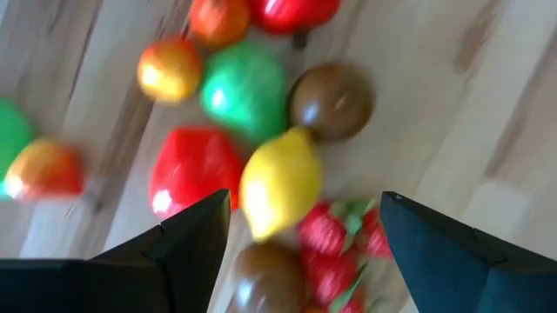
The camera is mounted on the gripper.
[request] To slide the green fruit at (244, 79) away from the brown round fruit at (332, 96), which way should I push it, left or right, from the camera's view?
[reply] left
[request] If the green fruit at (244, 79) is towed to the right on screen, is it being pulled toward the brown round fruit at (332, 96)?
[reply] yes
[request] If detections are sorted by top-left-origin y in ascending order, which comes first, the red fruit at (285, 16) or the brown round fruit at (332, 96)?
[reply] the red fruit
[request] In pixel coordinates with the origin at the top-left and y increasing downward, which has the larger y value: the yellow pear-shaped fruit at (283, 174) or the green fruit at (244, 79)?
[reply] the yellow pear-shaped fruit
